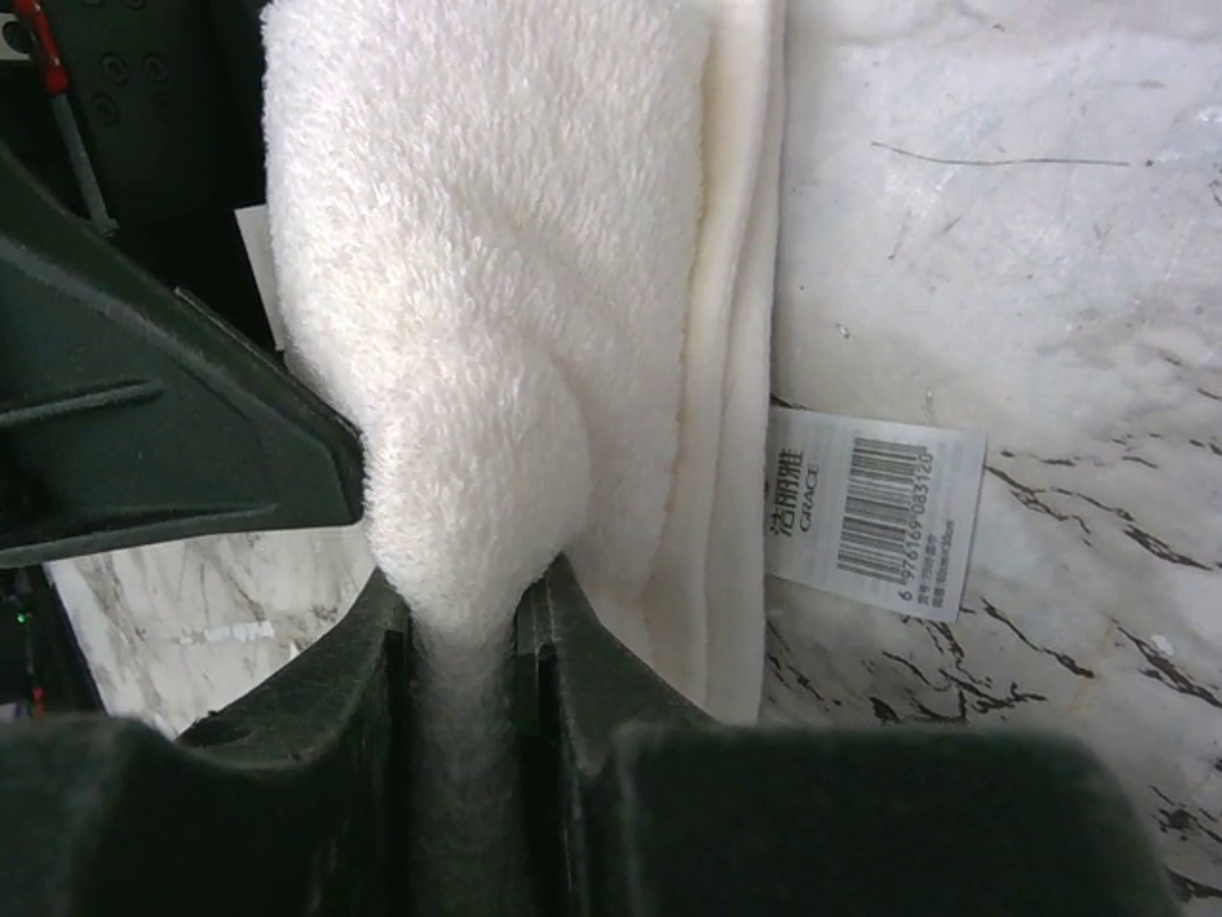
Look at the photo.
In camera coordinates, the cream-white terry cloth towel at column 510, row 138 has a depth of 12.1 cm.
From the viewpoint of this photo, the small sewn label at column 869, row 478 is 13.5 cm away.
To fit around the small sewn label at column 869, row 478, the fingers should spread 3.4 cm.
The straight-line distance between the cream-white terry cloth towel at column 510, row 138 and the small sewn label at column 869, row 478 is 7.9 cm.
